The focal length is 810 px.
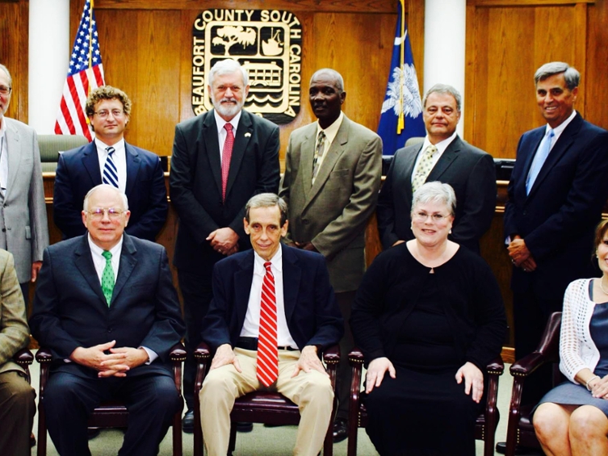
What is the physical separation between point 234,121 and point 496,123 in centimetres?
486

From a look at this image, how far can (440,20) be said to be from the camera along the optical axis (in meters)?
7.86

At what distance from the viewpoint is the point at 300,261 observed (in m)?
3.45

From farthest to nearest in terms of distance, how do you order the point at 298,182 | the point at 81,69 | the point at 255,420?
1. the point at 81,69
2. the point at 298,182
3. the point at 255,420

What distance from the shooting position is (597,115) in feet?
26.3

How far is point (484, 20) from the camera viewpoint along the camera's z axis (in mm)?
8096

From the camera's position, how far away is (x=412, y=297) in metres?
3.30

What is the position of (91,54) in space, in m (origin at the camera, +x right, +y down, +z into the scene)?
(-2.00, -1.64, 7.53)

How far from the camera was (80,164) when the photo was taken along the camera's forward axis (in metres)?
3.83

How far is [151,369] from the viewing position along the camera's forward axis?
3237mm

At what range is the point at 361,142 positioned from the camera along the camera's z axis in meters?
3.86

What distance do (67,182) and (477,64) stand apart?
17.6 ft

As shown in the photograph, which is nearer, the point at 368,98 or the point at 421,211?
the point at 421,211

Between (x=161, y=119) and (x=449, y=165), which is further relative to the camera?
(x=161, y=119)

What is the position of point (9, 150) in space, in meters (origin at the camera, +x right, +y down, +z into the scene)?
(-1.37, -0.36, 3.70)

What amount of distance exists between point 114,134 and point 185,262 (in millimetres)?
709

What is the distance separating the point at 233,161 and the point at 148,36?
474 cm

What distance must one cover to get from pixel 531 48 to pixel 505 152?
105 centimetres

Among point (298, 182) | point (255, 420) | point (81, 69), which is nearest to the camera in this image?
point (255, 420)

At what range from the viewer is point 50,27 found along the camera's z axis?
767cm

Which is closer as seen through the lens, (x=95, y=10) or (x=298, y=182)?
(x=298, y=182)

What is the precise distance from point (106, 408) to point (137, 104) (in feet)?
18.3

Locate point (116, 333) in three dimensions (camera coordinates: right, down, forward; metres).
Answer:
(-0.76, 0.43, 3.26)
